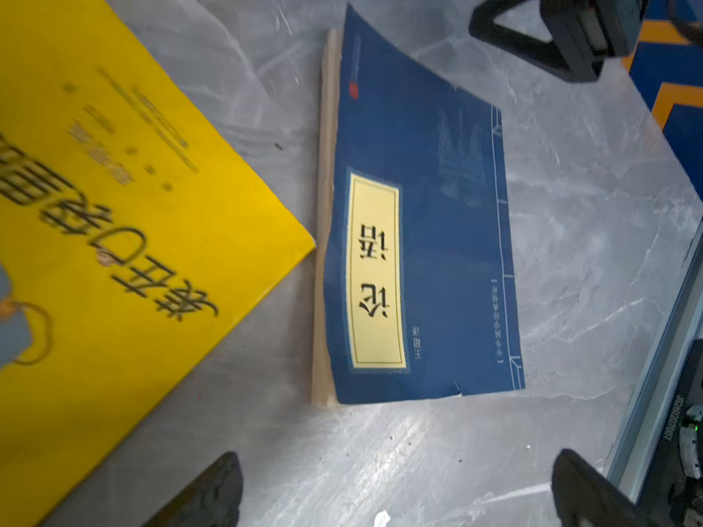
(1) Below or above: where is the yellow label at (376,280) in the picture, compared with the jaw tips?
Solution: Above
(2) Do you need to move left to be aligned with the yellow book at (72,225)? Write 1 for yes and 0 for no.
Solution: 1
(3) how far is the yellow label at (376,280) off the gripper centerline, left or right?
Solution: Left: 1.0 centimeters
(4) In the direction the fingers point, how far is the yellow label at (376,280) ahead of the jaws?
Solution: 9.0 centimeters
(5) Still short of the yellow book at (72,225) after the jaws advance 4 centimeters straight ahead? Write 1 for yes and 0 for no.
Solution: 1
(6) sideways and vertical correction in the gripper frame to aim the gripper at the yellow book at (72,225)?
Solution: Left: 11.6 centimeters, up: 5.3 centimeters
